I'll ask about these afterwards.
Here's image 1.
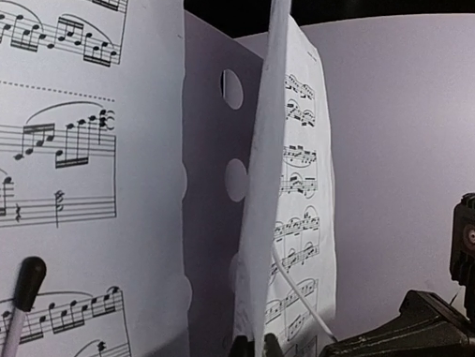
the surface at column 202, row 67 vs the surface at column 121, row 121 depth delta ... 3.2cm
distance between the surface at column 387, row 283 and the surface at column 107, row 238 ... 63.6cm
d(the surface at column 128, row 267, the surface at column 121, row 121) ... 4.4cm
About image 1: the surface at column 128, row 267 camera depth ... 9.1cm
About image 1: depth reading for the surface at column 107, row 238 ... 8.6cm
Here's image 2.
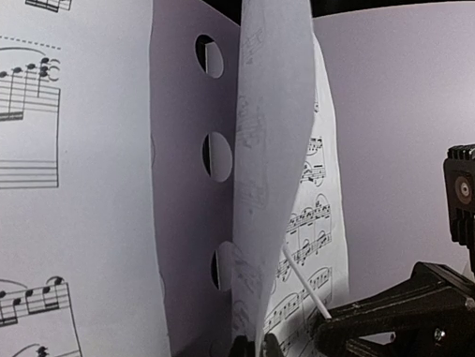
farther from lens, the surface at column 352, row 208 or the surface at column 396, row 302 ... the surface at column 352, row 208
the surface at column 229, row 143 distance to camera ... 13.0cm
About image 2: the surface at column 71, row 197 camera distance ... 7.0cm
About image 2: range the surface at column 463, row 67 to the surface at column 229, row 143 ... 59.6cm
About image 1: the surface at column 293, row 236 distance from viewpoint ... 17.4cm
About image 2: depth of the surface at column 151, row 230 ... 9.1cm
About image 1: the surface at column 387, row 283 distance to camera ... 58.3cm
